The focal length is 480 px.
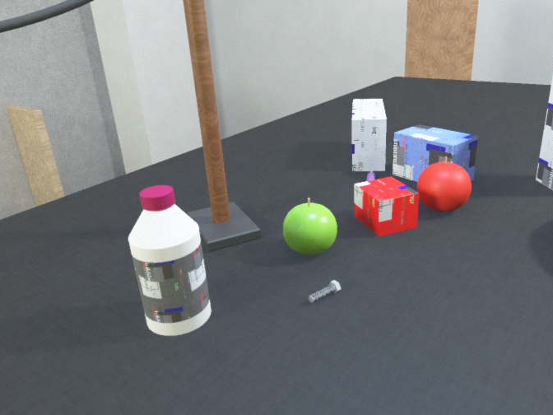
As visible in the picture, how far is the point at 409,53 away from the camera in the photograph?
1.823 m

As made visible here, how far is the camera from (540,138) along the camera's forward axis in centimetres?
95.0

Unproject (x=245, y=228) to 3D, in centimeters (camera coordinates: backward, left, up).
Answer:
(-63.4, 4.1, -2.8)

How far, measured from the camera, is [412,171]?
782 mm

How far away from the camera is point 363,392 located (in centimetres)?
38.1

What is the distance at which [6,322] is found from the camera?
0.507 meters

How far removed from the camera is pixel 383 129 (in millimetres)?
808

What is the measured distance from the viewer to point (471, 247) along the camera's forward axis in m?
0.576

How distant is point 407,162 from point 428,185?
146 mm

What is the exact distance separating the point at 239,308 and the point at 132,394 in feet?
0.447

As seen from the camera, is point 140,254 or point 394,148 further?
point 394,148

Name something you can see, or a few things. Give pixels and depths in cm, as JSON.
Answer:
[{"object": "bottle", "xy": [169, 264], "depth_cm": 43.4}, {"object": "box", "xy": [432, 150], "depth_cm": 73.8}]

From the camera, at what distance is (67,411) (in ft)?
1.276

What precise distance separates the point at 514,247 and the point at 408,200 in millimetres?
139

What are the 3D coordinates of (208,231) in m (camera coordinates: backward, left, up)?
(-0.633, 0.089, -0.032)

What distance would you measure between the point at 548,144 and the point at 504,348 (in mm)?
430
